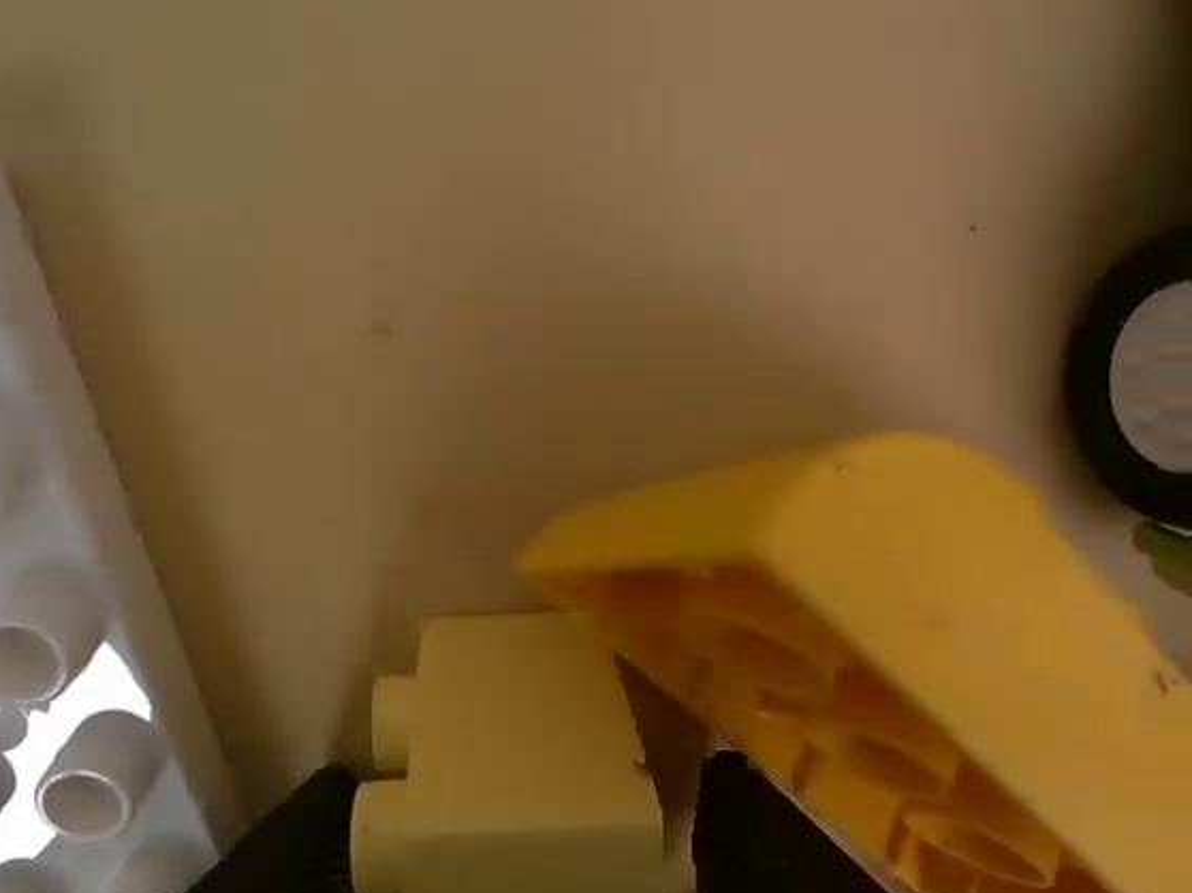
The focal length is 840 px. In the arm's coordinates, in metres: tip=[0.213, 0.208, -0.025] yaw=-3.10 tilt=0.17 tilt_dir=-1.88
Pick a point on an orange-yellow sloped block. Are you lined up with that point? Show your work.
Orange-yellow sloped block: at (977, 644)
Where the gripper would land: (530, 806)
Offset right in the picture ≈ 0.032 m
Offset up in the picture ≈ 0.032 m
Picture right, in the arm's axes = (cos(yaw), sin(yaw)) = (cos(-3.10), sin(-3.10)) = (-0.999, -0.042)
Picture up, in the arm's axes = (-sin(yaw), cos(yaw)) = (0.042, -0.999)
Move = offset right × picture right + offset up × picture up = 0.032 × (-0.999, -0.042) + 0.032 × (0.042, -0.999) = (-0.031, -0.033) m
Target = tip + move = (0.213, 0.208) + (-0.031, -0.033) = (0.182, 0.175) m
Distance to move = √((-0.031)² + (-0.033)²) = 0.045 m
Lined up (within 0.02 m)? 0.045 ≥ 0.02, so no
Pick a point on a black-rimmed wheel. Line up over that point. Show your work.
Black-rimmed wheel: at (1154, 379)
Where the gripper would land: (530, 806)
Offset right in the picture ≈ 0.061 m
Offset up in the picture ≈ 0.048 m
Picture right, in the arm's axes = (cos(yaw), sin(yaw)) = (cos(-3.10), sin(-3.10)) = (-0.999, -0.042)
Picture up, in the arm's axes = (-sin(yaw), cos(yaw)) = (0.042, -0.999)
Move = offset right × picture right + offset up × picture up = 0.061 × (-0.999, -0.042) + 0.048 × (0.042, -0.999) = (-0.059, -0.051) m
Target = tip + move = (0.213, 0.208) + (-0.059, -0.051) = (0.154, 0.157) m
Distance to move = √((-0.059)² + (-0.051)²) = 0.078 m
Lined up before moving (within 0.02 m)? 0.078 ≥ 0.02, so no
